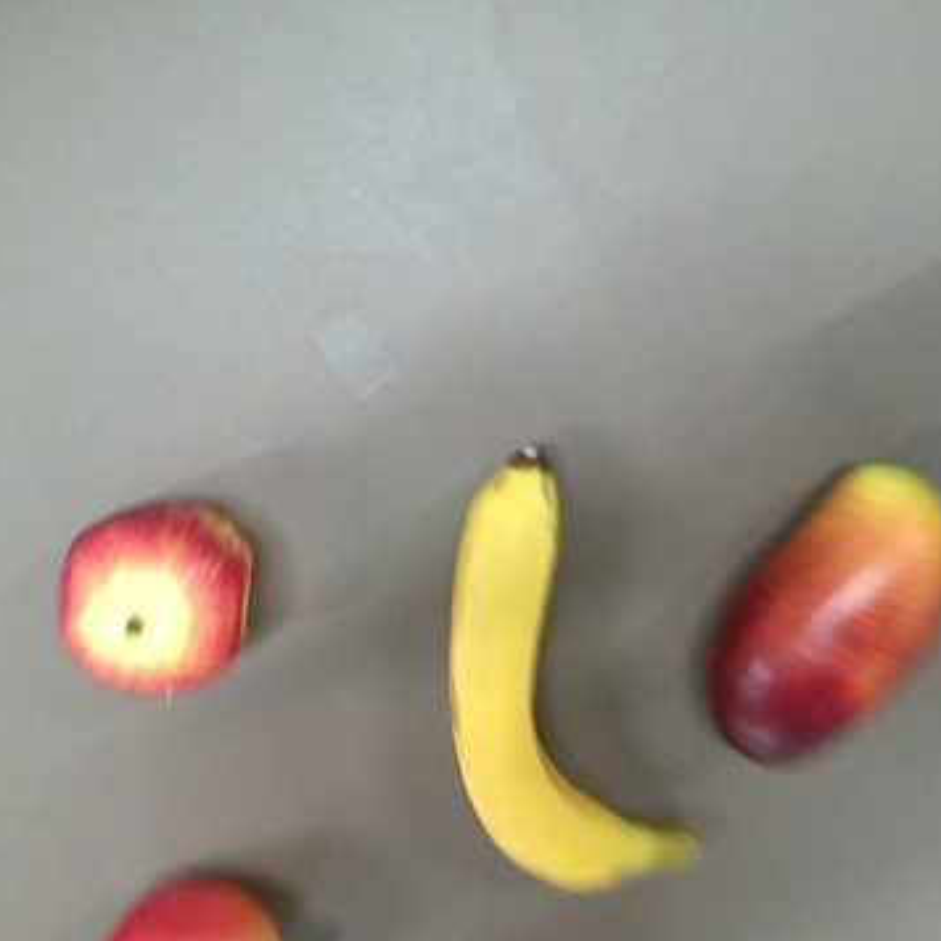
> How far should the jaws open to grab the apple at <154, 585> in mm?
~63 millimetres
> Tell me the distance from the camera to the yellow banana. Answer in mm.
~415 millimetres
